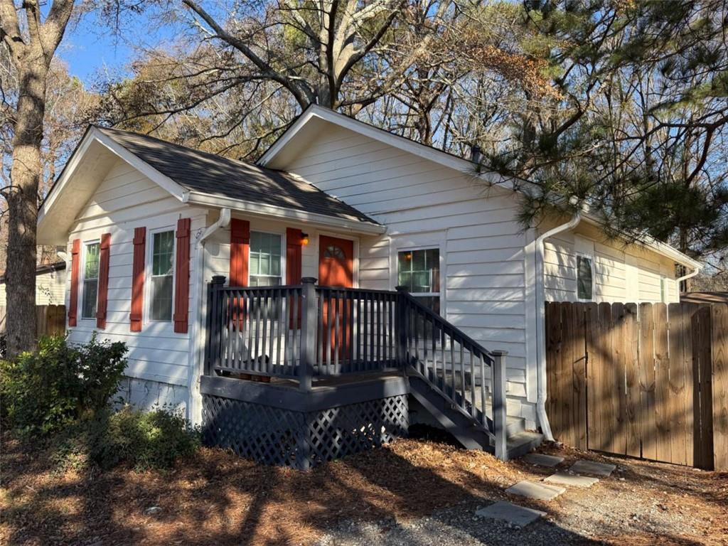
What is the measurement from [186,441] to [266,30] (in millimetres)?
13696

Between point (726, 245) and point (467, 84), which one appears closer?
point (726, 245)

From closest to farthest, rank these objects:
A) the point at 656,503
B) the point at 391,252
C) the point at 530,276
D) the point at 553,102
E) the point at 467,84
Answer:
the point at 656,503
the point at 530,276
the point at 391,252
the point at 553,102
the point at 467,84

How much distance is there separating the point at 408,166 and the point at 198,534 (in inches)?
231

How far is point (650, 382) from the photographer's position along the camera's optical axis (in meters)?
6.05

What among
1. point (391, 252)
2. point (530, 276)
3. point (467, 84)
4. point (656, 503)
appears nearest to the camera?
point (656, 503)

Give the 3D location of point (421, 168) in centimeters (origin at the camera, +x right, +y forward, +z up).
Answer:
(88, 802, 159)

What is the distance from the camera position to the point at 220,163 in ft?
28.6

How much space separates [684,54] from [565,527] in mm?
5145

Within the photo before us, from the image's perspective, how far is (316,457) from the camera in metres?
5.60

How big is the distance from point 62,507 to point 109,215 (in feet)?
17.3

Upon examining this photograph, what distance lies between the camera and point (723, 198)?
5102mm

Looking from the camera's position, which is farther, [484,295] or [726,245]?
[484,295]

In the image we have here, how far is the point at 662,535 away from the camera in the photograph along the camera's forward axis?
3.89m

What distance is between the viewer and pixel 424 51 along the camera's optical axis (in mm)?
14164

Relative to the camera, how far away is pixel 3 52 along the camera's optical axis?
51.1 feet

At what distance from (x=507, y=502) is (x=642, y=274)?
371 inches

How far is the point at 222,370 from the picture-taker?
644 centimetres

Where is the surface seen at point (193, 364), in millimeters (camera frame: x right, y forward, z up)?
(-2112, 6559, -1133)

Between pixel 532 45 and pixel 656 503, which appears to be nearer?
pixel 656 503

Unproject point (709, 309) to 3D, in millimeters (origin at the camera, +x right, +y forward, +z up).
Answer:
(3700, 5668, -393)

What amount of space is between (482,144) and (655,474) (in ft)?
39.3

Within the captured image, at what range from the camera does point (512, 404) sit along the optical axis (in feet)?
23.0
